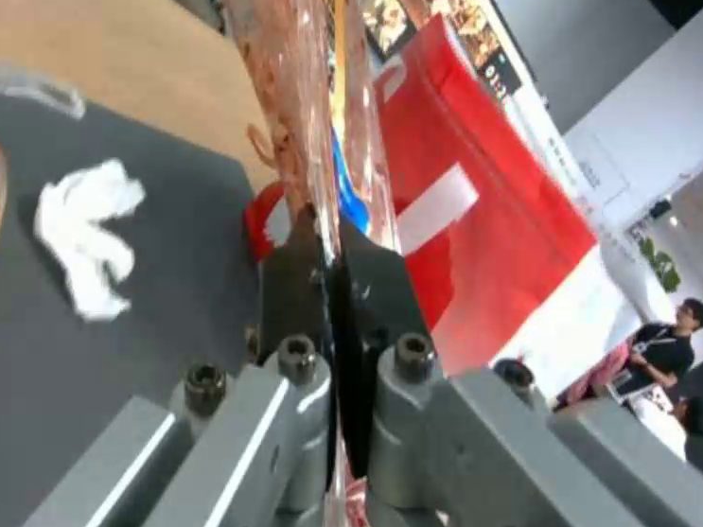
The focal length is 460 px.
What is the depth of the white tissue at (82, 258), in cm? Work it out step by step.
Physical size ≈ 12.1 cm
Edges: (75, 309), (95, 167)
Size in pixels = sqrt((95 - 75)^2 + (309 - 167)^2) = 143 px
Distance from the camera = focal length * physical size / size in pixels = 460 * 12.1 / 143 = 38.9 cm
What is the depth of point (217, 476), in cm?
6.9
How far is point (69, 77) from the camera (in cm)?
47.2
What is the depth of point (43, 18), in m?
0.49
